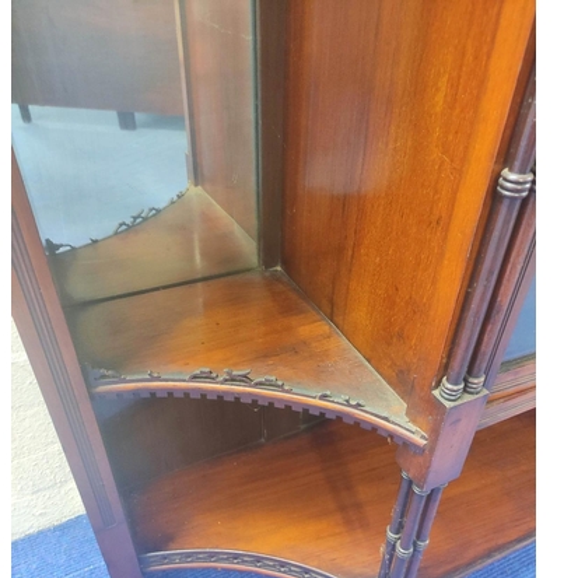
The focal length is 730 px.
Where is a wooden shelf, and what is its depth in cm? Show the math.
Pixel: (342, 504)
Endpoints: (129, 510), (532, 498)
Apparent size = sqrt((532 - 129)**2 + (510 - 498)**2) = 403 px
True size ~ 56.1 cm
Distance from the camera = focal length * true size / apparent size = 730 * 56.1 / 403 = 101.6 cm
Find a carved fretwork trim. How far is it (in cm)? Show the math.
Pixel: (254, 395)
Endpoints: (86, 370), (424, 434)
Apparent size = sqrt((424 - 86)**2 + (434 - 370)**2) = 344 px
True size ~ 33.8 cm
Distance from the camera = focal length * true size / apparent size = 730 * 33.8 / 344 = 71.7 cm
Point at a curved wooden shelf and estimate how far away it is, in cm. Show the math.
Pixel: (235, 353)
Endpoints: (67, 316), (403, 403)
Apparent size = sqrt((403 - 67)**2 + (403 - 316)**2) = 347 px
True size ~ 35.8 cm
Distance from the camera = focal length * true size / apparent size = 730 * 35.8 / 347 = 75.3 cm
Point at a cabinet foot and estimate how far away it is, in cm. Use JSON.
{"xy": [400, 563], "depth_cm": 83.3}
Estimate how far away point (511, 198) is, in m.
0.556
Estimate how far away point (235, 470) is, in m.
1.063
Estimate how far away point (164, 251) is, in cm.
86.5
